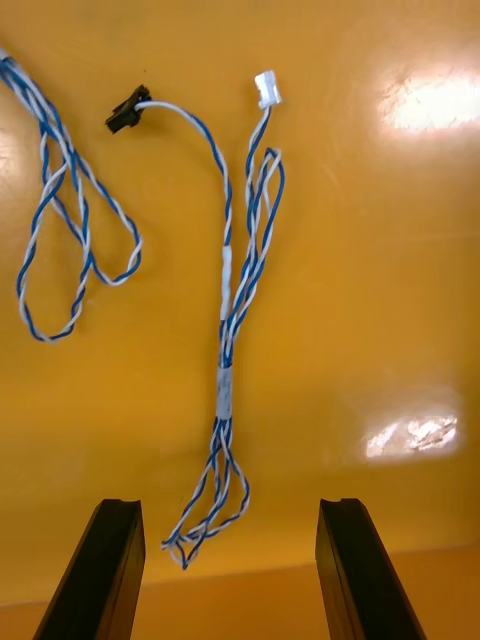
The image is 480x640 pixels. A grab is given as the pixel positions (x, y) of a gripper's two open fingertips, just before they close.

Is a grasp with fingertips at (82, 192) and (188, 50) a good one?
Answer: No

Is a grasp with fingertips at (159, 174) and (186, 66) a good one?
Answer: Yes

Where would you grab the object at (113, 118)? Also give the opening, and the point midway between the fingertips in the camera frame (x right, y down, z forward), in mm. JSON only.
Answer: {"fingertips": [[159, 186], [193, 53]], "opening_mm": 34, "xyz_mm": [-15, -53, 106]}

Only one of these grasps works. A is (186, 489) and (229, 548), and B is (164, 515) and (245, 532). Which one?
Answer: B

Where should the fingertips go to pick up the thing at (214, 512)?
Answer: [[165, 510], [250, 529]]

